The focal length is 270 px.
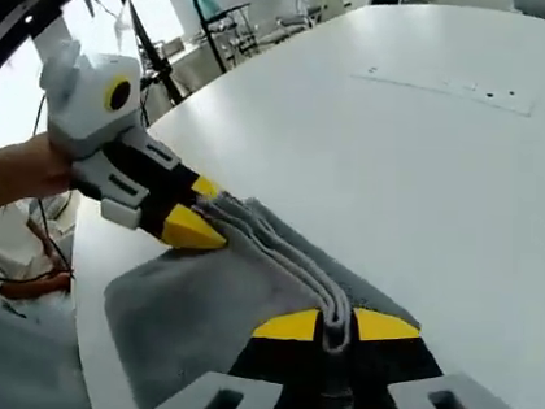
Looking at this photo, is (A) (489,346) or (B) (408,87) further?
(B) (408,87)

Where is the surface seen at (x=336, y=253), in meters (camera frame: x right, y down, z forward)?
(0.047, 0.037, 0.201)

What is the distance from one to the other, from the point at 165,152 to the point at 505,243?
0.28 metres

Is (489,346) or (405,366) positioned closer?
(405,366)

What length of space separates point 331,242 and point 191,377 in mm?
143

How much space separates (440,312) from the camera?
0.14 m

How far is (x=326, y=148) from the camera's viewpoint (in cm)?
29.3

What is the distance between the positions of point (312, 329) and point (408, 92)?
0.33 m

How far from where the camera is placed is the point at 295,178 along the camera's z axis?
0.28 meters

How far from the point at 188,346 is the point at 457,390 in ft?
0.50

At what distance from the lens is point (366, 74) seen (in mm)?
386

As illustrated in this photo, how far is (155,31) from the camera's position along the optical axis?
3554mm

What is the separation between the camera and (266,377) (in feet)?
0.22

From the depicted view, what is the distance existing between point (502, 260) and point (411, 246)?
0.07m

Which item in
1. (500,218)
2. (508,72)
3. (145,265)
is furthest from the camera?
(508,72)

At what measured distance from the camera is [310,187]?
26.2cm

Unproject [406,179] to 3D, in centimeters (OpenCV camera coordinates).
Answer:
(11.5, -2.1, 21.7)

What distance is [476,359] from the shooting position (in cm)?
10.7

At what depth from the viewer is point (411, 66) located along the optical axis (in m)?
0.35

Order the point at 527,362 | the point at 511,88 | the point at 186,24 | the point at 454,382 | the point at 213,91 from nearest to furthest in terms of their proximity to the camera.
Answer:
the point at 454,382 < the point at 527,362 < the point at 511,88 < the point at 213,91 < the point at 186,24

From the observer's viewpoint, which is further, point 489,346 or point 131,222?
point 131,222

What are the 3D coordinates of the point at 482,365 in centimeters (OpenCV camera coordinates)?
(11.2, 9.7, 10.3)

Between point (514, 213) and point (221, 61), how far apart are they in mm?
2051
